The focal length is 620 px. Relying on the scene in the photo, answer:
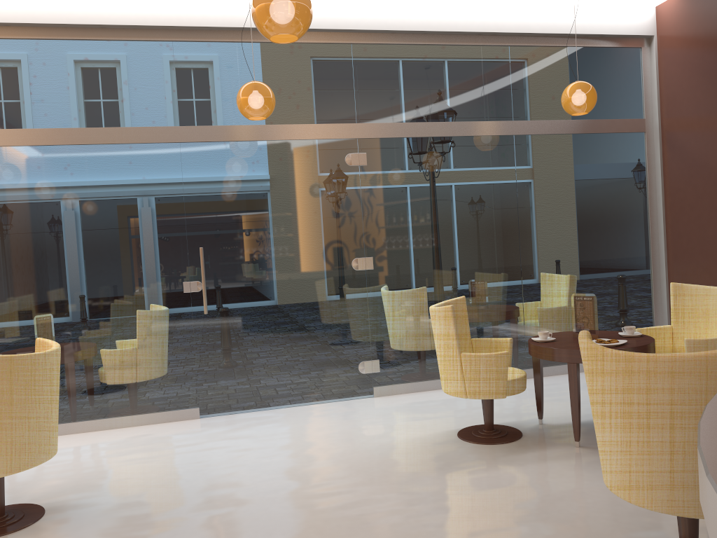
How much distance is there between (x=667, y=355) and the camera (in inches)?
91.3

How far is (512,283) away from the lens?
6.34 metres

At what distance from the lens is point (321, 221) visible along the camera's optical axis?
5.87 meters

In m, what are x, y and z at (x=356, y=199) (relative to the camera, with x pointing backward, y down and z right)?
(-5.95, -0.67, -0.02)

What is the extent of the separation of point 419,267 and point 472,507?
301 cm

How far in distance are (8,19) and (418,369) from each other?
4.75 m

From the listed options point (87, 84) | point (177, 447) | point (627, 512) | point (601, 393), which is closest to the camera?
point (601, 393)

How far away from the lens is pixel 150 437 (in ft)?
16.9

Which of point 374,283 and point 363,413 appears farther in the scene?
point 374,283

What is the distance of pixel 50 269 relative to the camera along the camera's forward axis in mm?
5337

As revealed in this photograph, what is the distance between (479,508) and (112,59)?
15.3 ft

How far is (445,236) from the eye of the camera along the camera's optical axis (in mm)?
6165

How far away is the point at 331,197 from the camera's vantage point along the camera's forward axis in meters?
5.89

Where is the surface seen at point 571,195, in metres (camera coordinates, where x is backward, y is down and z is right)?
(-6.48, -0.76, 2.22)

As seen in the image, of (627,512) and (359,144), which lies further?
(359,144)

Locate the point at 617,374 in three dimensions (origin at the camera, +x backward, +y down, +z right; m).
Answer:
(-2.47, 0.42, 1.03)

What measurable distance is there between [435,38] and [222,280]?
312 centimetres

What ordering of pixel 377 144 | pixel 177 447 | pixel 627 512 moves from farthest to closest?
pixel 377 144 → pixel 177 447 → pixel 627 512

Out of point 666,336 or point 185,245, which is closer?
point 666,336

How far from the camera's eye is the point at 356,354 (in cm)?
598

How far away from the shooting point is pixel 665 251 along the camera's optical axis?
6655mm

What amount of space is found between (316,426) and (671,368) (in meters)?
3.36

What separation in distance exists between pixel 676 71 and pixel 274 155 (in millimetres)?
4182
